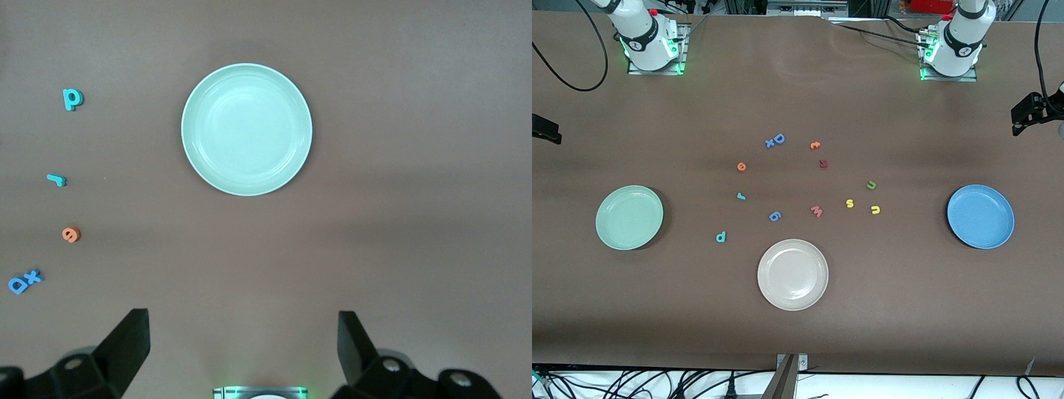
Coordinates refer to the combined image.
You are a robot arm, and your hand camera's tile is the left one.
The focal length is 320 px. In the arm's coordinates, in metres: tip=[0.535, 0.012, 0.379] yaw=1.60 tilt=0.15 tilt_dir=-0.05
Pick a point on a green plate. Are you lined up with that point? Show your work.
Green plate: pixel (247, 129)
Where the gripper would land: (261, 177)
Error right in the image: about -0.021 m
Error up in the image: about 0.078 m
Image right, in the arm's axes = (cos(yaw), sin(yaw)) = (cos(1.60), sin(1.60)) = (-0.029, 1.000)
Image up, in the arm's axes = (-sin(yaw), cos(yaw)) = (-1.000, -0.029)
Move = error right * image right + error up * image up = -0.021 * (-0.029, 1.000) + 0.078 * (-1.000, -0.029) = (-0.077, -0.023) m
Goal = tip + move = (0.535, 0.012) + (-0.077, -0.023) = (0.458, -0.011) m
Length of the move = sqrt((-0.077)^2 + (-0.023)^2) = 0.080 m
Lined up (within 0.02 m)? 0.080 >= 0.02, so no
